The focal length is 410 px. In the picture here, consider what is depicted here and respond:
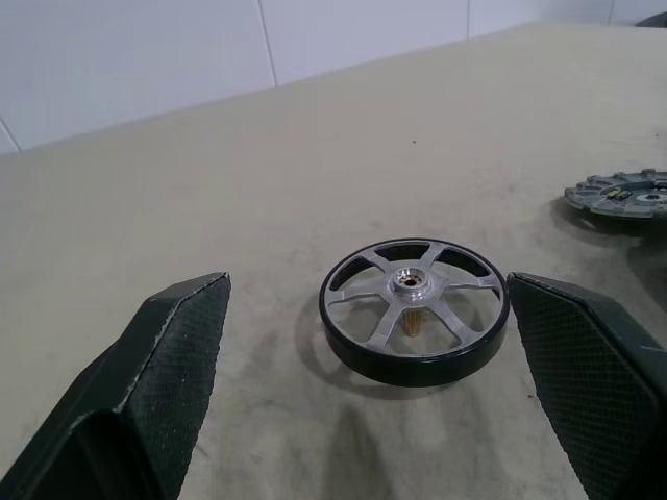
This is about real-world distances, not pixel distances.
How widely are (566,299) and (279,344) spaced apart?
145mm

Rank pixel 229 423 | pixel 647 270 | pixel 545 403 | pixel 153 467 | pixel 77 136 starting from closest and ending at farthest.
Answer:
1. pixel 153 467
2. pixel 545 403
3. pixel 229 423
4. pixel 647 270
5. pixel 77 136

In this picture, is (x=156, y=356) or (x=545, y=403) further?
(x=545, y=403)

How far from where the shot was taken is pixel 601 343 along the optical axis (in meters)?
0.066

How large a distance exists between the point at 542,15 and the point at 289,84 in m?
0.560

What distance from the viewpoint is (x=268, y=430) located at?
0.160 meters

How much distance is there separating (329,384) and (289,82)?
0.536 m

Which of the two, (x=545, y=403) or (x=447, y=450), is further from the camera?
(x=447, y=450)

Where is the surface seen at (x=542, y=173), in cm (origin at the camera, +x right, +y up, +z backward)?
(15.2, 5.8, -29.6)

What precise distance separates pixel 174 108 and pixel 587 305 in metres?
0.588

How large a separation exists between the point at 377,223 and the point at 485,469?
0.542ft

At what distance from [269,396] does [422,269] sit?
8.5 centimetres

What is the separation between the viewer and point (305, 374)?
0.593 ft

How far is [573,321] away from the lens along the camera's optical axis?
2.92 inches

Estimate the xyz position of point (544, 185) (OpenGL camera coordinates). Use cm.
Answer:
(14.6, 4.7, -28.2)

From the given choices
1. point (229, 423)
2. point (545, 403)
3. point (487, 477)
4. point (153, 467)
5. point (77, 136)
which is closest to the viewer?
point (153, 467)

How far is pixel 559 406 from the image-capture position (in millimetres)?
79

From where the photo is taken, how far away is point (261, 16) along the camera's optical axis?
545 mm

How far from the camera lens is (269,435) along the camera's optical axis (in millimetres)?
158

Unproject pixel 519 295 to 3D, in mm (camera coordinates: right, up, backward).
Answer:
(44, -10, -97)

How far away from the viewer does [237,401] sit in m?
0.174

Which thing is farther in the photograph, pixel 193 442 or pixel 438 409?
pixel 438 409

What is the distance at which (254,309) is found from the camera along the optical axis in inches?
8.67
